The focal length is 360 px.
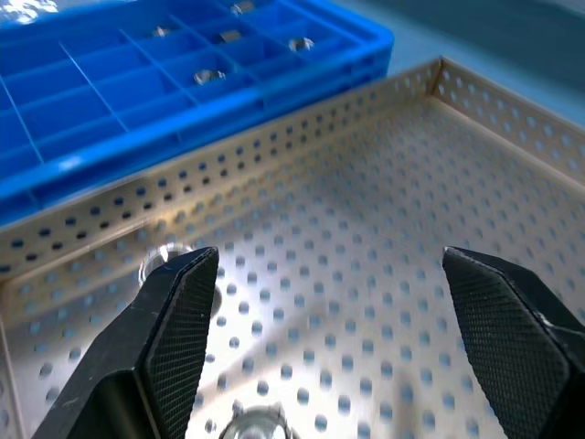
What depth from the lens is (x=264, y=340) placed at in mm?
204

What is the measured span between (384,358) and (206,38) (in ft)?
1.13

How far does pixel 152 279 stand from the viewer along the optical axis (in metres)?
0.07

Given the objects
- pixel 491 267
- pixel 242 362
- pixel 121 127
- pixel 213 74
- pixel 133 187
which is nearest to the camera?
pixel 491 267

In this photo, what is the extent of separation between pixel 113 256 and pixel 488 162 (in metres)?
0.30

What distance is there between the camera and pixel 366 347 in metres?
0.20

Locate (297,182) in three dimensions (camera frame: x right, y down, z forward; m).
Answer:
(0.007, -0.030, 0.281)

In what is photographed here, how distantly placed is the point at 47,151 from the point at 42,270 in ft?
0.28

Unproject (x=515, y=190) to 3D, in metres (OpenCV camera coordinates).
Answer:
(0.180, -0.023, 0.281)

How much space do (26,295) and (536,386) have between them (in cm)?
25.5

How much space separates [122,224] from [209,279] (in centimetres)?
17.6

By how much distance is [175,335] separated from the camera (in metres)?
0.07

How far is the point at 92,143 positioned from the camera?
0.27m

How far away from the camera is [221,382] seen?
189 mm

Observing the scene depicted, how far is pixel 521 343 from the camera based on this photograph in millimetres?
68

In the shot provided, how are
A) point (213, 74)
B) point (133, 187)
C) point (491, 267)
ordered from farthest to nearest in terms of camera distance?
point (213, 74), point (133, 187), point (491, 267)

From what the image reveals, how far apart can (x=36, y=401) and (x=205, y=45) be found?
1.056 feet

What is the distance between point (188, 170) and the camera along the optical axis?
0.817 feet

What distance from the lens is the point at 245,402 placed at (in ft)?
0.60

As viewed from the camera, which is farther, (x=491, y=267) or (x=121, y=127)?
(x=121, y=127)

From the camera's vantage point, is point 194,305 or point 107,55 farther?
point 107,55

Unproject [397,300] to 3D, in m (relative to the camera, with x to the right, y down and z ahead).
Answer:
(0.067, 0.049, 0.220)
